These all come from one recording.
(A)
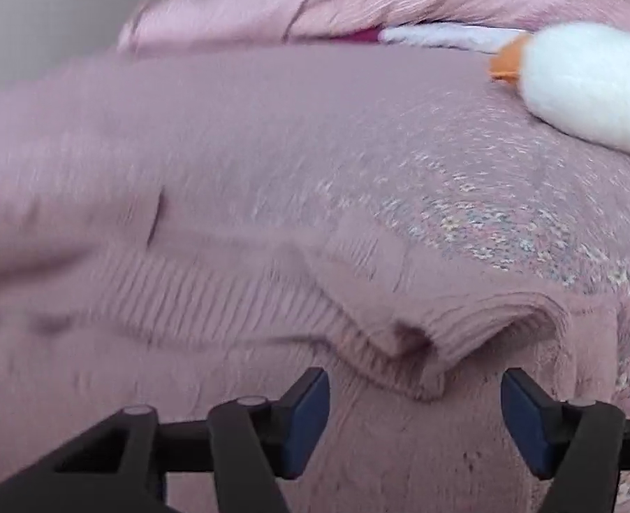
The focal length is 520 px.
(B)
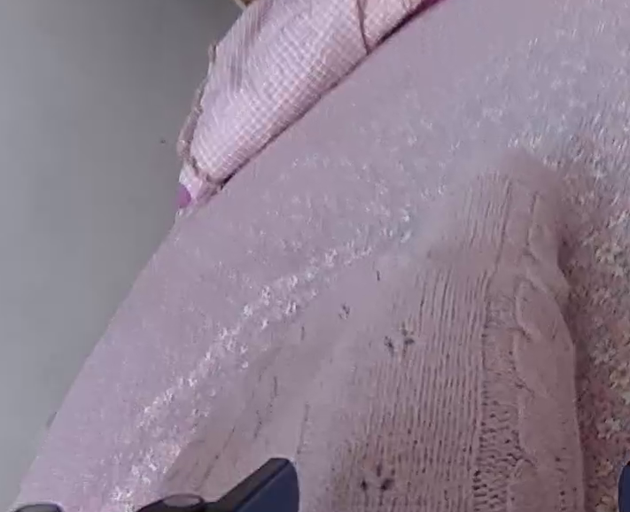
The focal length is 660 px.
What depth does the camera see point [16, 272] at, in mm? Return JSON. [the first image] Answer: {"estimate_mm": 300}
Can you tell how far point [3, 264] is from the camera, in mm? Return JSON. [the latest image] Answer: {"estimate_mm": 1963}
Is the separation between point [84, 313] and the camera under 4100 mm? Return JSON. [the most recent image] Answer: {"estimate": true}
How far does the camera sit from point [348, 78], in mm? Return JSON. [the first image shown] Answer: {"estimate_mm": 703}
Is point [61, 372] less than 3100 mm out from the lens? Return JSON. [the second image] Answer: {"estimate": true}
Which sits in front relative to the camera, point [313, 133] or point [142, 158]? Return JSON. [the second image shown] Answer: {"estimate": "point [313, 133]"}
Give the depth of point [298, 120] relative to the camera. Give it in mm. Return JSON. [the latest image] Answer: {"estimate_mm": 1002}
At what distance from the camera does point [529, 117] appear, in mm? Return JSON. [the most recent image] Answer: {"estimate_mm": 408}
